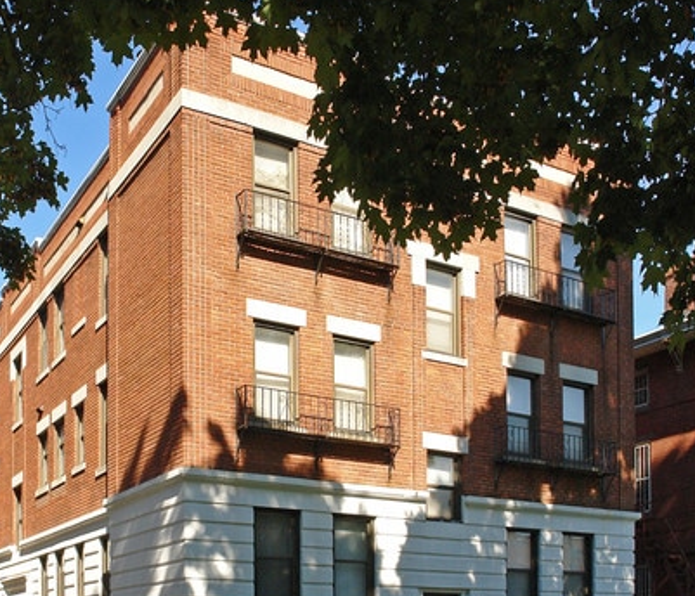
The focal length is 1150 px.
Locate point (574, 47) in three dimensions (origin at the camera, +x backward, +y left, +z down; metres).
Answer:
(-10.15, -1.95, -2.15)

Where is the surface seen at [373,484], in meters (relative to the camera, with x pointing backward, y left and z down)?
(-22.92, -0.52, 3.71)

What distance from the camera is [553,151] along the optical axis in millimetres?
10371

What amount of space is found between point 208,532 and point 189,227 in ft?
18.4

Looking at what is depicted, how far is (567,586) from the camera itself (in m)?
26.5

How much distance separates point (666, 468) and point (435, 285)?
13814 mm

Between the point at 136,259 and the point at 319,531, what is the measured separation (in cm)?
694

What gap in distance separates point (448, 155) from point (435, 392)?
15.1 meters

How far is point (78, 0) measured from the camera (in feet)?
26.7

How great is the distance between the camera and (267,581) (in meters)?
21.3

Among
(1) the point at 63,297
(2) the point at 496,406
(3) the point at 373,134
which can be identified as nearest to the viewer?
(3) the point at 373,134

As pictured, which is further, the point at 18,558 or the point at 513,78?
the point at 18,558

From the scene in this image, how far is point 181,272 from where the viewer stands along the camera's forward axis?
21.2m

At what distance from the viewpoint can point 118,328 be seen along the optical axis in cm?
2485

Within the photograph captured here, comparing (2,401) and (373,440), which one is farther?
(2,401)

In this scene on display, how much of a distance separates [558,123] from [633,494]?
19.7m

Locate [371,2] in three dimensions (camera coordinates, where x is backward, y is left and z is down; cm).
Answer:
(-850, -17, -214)

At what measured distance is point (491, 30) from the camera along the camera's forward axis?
9.45 m

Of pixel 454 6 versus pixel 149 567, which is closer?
pixel 454 6

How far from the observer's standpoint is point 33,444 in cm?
3255

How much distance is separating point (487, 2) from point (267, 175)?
46.2ft

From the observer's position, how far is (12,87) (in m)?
10.5

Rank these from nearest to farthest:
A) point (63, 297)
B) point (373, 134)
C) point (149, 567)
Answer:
point (373, 134), point (149, 567), point (63, 297)
